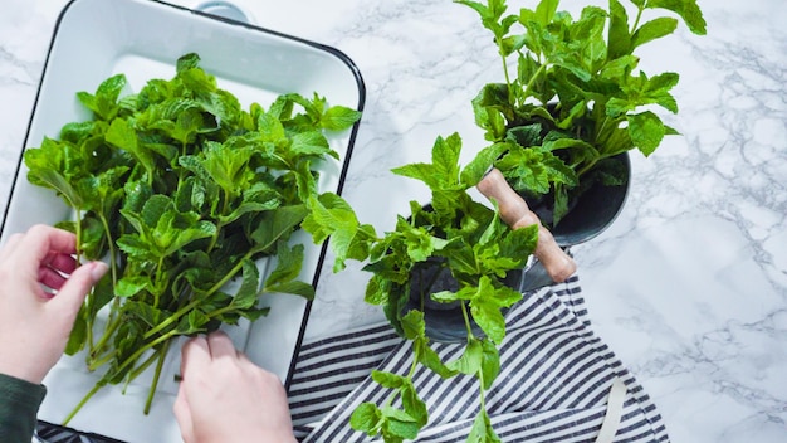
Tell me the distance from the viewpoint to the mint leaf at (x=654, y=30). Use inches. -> about 53.8 inches
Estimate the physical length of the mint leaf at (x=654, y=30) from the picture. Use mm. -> about 50 millimeters
